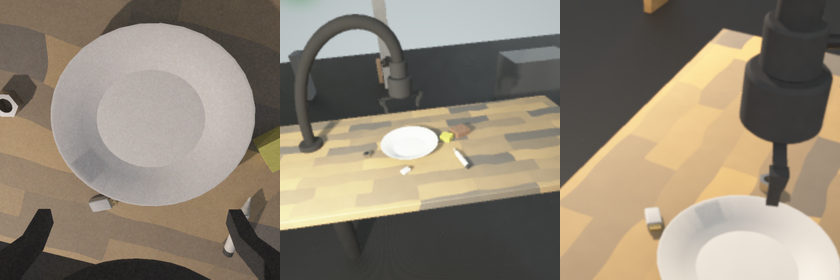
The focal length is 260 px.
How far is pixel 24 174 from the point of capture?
343mm

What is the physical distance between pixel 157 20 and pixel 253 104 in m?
0.122

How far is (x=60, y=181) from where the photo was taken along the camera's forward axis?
0.346 metres

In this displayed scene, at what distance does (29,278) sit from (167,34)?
6.538 feet

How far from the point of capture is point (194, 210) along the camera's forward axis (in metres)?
0.363

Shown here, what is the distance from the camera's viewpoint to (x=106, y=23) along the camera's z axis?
24.8 centimetres

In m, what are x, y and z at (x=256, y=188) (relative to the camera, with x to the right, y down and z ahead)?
(0.149, 0.062, 0.340)

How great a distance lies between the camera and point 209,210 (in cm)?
36.2

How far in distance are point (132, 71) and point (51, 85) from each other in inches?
3.50

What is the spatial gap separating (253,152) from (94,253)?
287 millimetres

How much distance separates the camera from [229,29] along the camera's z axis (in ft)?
0.809

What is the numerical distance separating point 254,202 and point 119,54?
0.848ft

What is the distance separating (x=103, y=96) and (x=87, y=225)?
208mm

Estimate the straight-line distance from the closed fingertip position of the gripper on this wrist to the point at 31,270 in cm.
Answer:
188.0

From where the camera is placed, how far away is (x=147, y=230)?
387 mm

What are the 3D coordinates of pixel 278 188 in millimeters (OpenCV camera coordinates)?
(175, 62, 339)

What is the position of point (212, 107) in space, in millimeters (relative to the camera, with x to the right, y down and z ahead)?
(76, -35, 279)

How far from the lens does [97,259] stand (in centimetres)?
42.6

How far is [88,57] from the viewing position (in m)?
0.244
